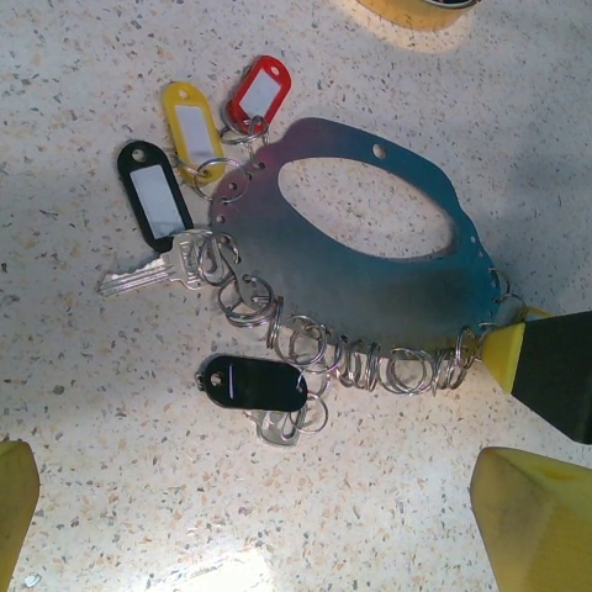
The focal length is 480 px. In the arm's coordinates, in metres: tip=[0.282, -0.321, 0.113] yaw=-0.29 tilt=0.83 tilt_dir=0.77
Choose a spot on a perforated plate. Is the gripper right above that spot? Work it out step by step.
Perforated plate: pixel (415, 302)
Spot straight below the gripper: (128, 440)
Gap right in the picture ≈ 0.145 m
Gap up in the picture ≈ 0.066 m
Picture right, in the arm's axes = (cos(yaw), sin(yaw)) = (cos(-0.29), sin(-0.29)) = (0.958, -0.286)
Picture up, in the arm's axes = (-sin(yaw), cos(yaw)) = (0.286, 0.958)
Move = gap right · picture right + gap up · picture up = 0.145 · (0.958, -0.286) + 0.066 · (0.286, 0.958) = (0.158, 0.022) m
Target = tip + move = (0.282, -0.321) + (0.158, 0.022) = (0.440, -0.299) m
Distance to move = √(0.158² + 0.022²) = 0.160 m
Lined up (within 0.02 m)? 0.160 ≥ 0.02, so no
